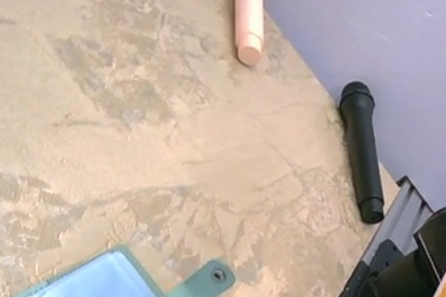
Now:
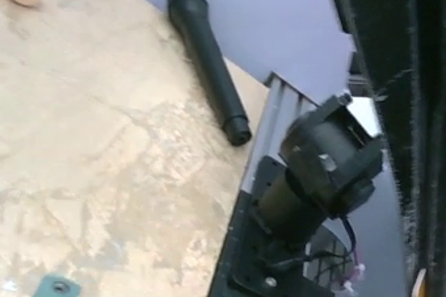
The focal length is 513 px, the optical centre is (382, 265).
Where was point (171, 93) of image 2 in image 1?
[325, 163]
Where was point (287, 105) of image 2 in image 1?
[412, 207]
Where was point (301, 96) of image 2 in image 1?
[423, 203]
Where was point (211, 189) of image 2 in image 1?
[339, 250]
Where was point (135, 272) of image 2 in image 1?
[264, 294]
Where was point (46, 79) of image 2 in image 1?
[242, 118]
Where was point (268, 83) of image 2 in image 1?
[400, 183]
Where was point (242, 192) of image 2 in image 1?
[362, 262]
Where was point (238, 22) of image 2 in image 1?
[392, 127]
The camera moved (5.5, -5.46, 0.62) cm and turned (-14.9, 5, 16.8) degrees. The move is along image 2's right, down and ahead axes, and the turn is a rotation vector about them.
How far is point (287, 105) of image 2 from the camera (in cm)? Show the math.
Match in image 1: (412, 207)
Lens distortion: small
With the camera's turn undone = (412, 207) rotated by (14.9, -5, -16.8) degrees = (328, 66)
Disparity in x = 328 - 287 = 41 px
Pixels from centre = 328 - 382 = -54 px
Depth = (focal length * move right - pixels from centre * move ahead) / disparity = (513 * 5.5 - (-54) * 0.62) / 41 = (2821.5 - (-33.48)) / 41 = 2854.98 / 41 = 69.6 cm
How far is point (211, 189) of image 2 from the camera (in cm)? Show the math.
Match in image 1: (339, 250)
Lens distortion: small
With the camera's turn undone = (339, 250) rotated by (14.9, -5, -16.8) degrees = (268, 134)
Disparity in x = 268 - 211 = 57 px
Pixels from centre = 268 - 382 = -114 px
Depth = (focal length * move right - pixels from centre * move ahead) / disparity = (513 * 5.5 - (-114) * 0.62) / 57 = (2821.5 - (-70.68)) / 57 = 2892.18 / 57 = 50.7 cm
